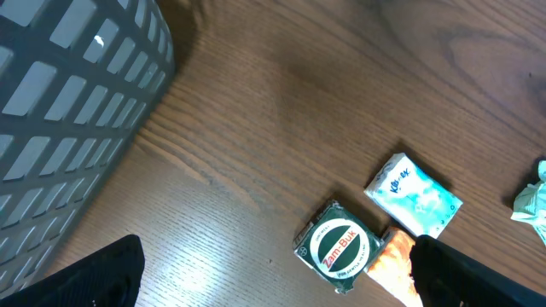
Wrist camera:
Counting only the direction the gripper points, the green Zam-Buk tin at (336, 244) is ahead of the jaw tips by 5.0 inches.
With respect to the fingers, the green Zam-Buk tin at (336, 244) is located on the right.
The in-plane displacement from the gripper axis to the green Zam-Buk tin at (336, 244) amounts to 2.3 inches right and 4.7 inches down.
